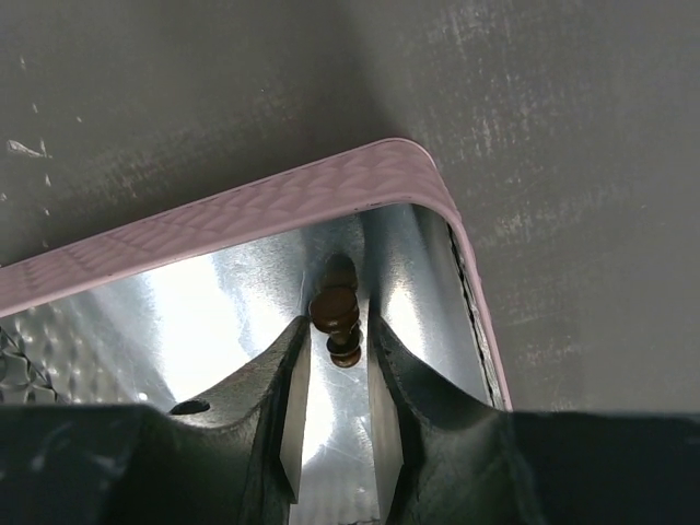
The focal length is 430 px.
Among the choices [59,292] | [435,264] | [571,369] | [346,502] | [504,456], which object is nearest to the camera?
[504,456]

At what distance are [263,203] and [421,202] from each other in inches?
1.68

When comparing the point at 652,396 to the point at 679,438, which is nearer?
the point at 679,438

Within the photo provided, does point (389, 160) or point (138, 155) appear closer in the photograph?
point (389, 160)

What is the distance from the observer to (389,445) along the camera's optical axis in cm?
7.5

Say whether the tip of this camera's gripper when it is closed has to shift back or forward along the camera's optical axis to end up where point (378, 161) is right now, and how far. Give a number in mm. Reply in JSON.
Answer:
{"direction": "back", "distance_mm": 43}

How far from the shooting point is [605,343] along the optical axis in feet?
0.514

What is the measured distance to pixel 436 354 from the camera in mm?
160

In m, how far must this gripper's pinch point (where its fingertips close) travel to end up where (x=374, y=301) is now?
0.015

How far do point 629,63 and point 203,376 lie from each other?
0.177 metres

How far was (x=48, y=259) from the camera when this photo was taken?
0.447 feet

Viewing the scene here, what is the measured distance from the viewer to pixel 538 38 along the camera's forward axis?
0.113m

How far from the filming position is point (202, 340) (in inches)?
6.45

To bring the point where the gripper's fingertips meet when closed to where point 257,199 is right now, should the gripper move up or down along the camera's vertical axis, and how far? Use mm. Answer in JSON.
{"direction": "up", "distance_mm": 38}

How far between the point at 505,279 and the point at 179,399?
0.455 ft

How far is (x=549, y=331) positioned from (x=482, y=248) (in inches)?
1.72

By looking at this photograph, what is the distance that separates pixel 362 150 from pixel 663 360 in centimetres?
13.8

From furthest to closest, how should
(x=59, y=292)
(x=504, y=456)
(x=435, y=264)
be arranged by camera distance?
(x=435, y=264), (x=59, y=292), (x=504, y=456)

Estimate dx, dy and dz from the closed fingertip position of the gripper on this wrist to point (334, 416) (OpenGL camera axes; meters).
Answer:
(-0.003, -0.042, -0.029)

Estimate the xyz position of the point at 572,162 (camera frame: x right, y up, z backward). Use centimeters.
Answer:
(6.7, 3.1, -12.7)

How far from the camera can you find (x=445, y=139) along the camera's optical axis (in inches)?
4.96

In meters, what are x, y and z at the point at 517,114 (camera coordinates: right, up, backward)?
(0.048, 0.043, -0.122)

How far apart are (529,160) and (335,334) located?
3.18 inches

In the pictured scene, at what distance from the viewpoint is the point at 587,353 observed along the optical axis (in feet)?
0.522

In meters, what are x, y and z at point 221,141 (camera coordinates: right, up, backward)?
(-0.039, 0.038, -0.130)

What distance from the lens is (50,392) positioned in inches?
6.89

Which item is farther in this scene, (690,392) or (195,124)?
(690,392)
